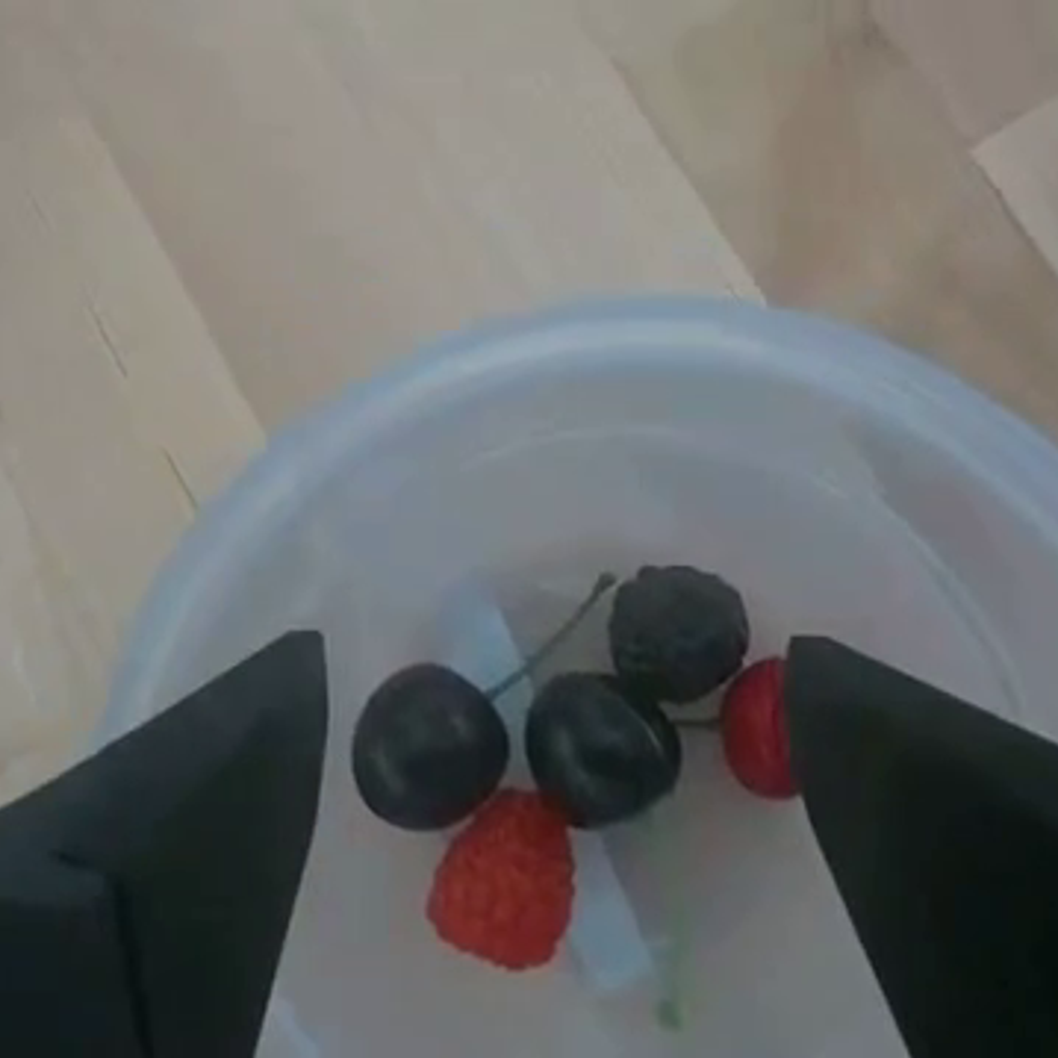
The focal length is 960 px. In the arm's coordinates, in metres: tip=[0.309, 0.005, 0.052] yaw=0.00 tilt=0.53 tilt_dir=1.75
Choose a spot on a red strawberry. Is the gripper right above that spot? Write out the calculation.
Red strawberry: pixel (499, 903)
Where the gripper would land: (578, 685)
Error right in the image ≈ -0.012 m
Error up in the image ≈ -0.034 m
Image right, in the arm's axes = (cos(yaw), sin(yaw)) = (cos(0.00), sin(0.00)) = (1.000, 0.000)
Image up, in the arm's axes = (-sin(yaw), cos(yaw)) = (0.000, 1.000)
Move = error right × image right + error up × image up = -0.012 × (1.000, 0.000) + (-0.034) × (0.000, 1.000) = (-0.012, -0.034) m
Target = tip + move = (0.309, 0.005) + (-0.012, -0.034) = (0.297, -0.029) m
Length of the move = √((-0.012)² + (-0.034)²) = 0.036 m
Lined up (within 0.02 m)? 0.036 ≥ 0.02, so no
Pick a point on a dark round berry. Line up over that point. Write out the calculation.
Dark round berry: pixel (676, 623)
Where the gripper would land: (578, 685)
Error right in the image ≈ 0.016 m
Error up in the image ≈ 0.010 m
Image right, in the arm's axes = (cos(yaw), sin(yaw)) = (cos(0.00), sin(0.00)) = (1.000, 0.000)
Image up, in the arm's axes = (-sin(yaw), cos(yaw)) = (0.000, 1.000)
Move = error right × image right + error up × image up = 0.016 × (1.000, 0.000) + 0.010 × (0.000, 1.000) = (0.016, 0.010) m
Target = tip + move = (0.309, 0.005) + (0.016, 0.010) = (0.325, 0.015) m
Length of the move = √(0.016² + 0.010²) = 0.019 m
Lined up to begin with (within 0.02 m)? 0.019 < 0.02, so yes
